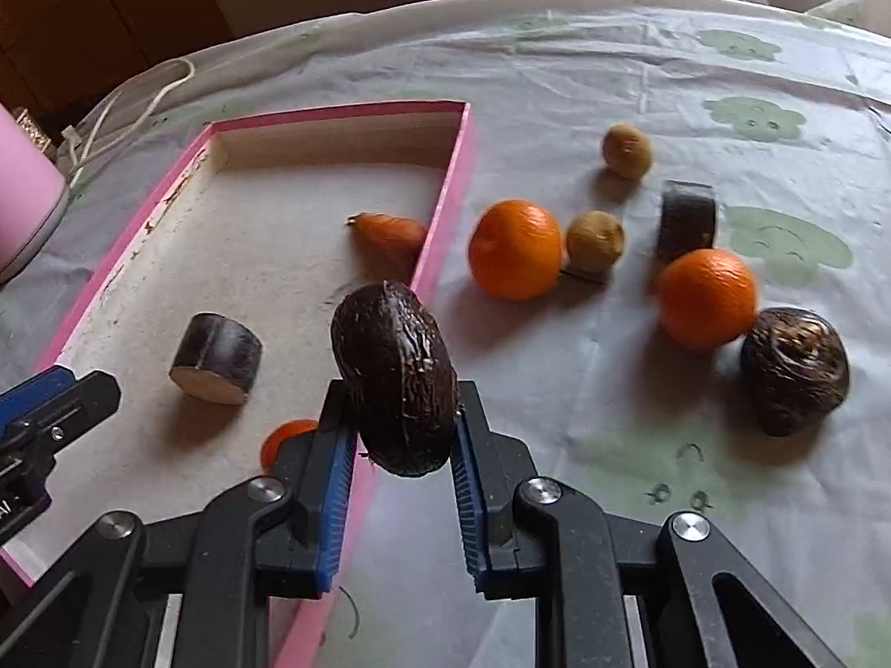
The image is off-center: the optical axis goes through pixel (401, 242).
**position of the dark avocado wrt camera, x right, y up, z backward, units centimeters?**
[-0.1, -2.2, -9.6]

